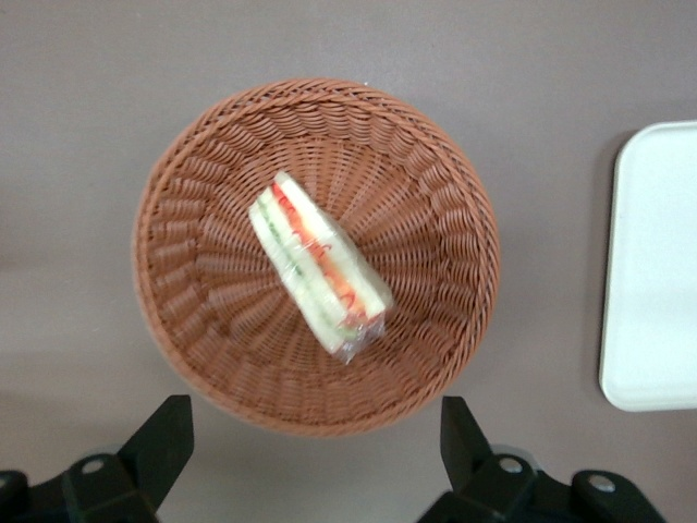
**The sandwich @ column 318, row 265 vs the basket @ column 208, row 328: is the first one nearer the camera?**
yes

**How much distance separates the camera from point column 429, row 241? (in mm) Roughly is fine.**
370 millimeters

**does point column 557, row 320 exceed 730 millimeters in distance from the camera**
no

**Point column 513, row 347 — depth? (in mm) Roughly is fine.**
409 millimeters

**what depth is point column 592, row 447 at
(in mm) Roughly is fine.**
433 millimeters

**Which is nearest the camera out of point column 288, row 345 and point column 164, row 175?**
point column 164, row 175

